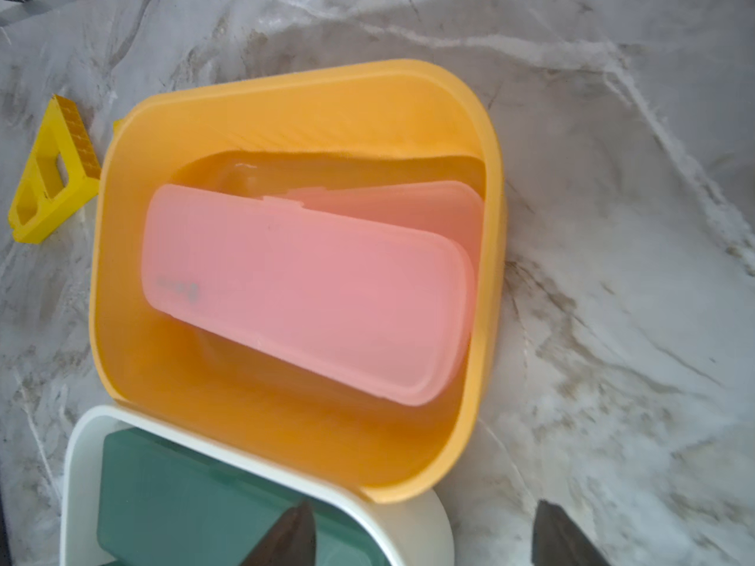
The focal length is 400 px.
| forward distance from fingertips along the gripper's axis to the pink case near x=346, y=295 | 101 millimeters |
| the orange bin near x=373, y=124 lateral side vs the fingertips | left |
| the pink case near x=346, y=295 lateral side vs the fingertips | left |
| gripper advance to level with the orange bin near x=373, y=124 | 140 millimeters |
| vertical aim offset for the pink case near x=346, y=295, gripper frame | up by 9 millimeters |
